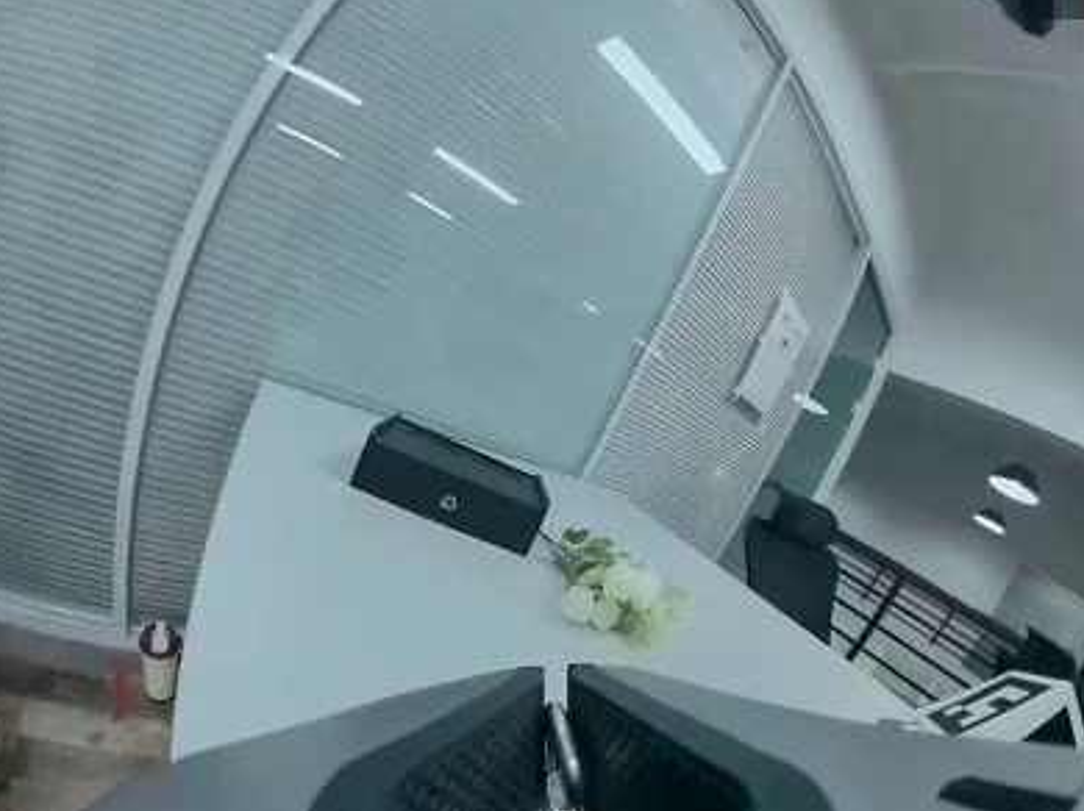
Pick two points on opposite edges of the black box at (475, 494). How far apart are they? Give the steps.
Actual size ~ 23.6 cm
Opposite edges: (365, 447), (541, 523)
Size in pixels = sqrt((541 - 365)**2 + (523 - 447)**2) = 192 px
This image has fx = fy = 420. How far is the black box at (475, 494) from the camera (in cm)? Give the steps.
Distance from the camera = focal length * actual size / size in pixels = 420 * 23.6 / 192 = 51.6 cm
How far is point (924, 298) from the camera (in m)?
2.299
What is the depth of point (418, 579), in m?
0.378
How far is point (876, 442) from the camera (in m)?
3.018
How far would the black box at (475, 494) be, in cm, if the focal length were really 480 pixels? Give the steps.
Distance from the camera = focal length * actual size / size in pixels = 480 * 23.6 / 192 = 59.0 cm
